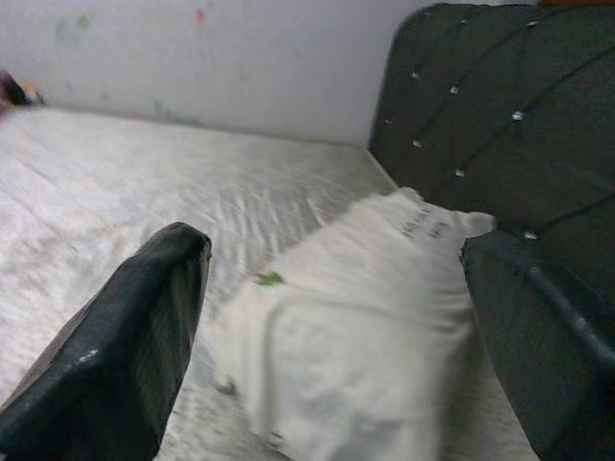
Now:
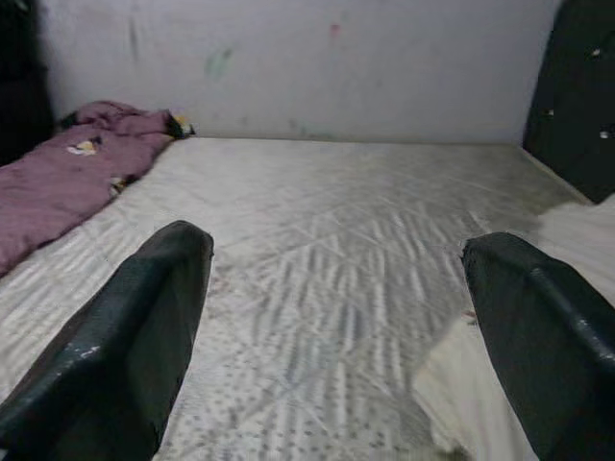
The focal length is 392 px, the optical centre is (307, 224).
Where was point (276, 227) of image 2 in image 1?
[115, 203]
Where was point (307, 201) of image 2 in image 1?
[156, 181]
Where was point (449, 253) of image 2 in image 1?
[278, 233]
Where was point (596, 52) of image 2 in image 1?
[413, 74]
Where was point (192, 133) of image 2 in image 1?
[41, 102]
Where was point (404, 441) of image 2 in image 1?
[192, 382]
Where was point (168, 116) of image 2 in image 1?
[7, 79]
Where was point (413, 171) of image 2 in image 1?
[268, 161]
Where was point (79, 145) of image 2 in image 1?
out of view
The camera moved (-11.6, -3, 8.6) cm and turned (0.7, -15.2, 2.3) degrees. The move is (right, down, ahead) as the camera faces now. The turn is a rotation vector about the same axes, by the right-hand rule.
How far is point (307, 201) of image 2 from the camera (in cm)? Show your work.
Match in image 1: (156, 181)
Lens distortion: small
Corrected for the turn = (156, 181) rotated by (-0.7, 15.2, -2.3) degrees = (265, 192)
Parallax in x = 265 - 307 = -42 px
Pixels from centre = 265 - 307 = -42 px
Depth = (focal length * move right - pixels from centre * move ahead) / parallax = (392 * (-11.6) - (-42) * 8.6) / (-42) = (-4547.2 - (-361.2)) / (-42) = -4186 / (-42) = 99.7 cm
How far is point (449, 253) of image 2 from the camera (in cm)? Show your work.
Match in image 1: (278, 233)
Lens distortion: small
Corrected for the turn = (278, 233) rotated by (-0.7, 15.2, -2.3) degrees = (383, 237)
Parallax in x = 383 - 449 = -66 px
Pixels from centre = 383 - 307 = 76 px
Depth = (focal length * move right - pixels from centre * move ahead) / parallax = (392 * (-11.6) - 76 * 8.6) / (-66) = (-4547.2 - 653.6) / (-66) = -5200.8 / (-66) = 78.8 cm
